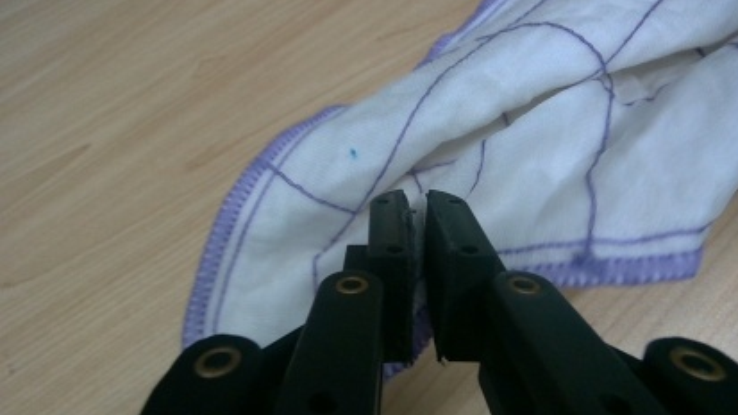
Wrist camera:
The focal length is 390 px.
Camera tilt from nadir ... 29°
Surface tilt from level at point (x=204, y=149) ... 0°
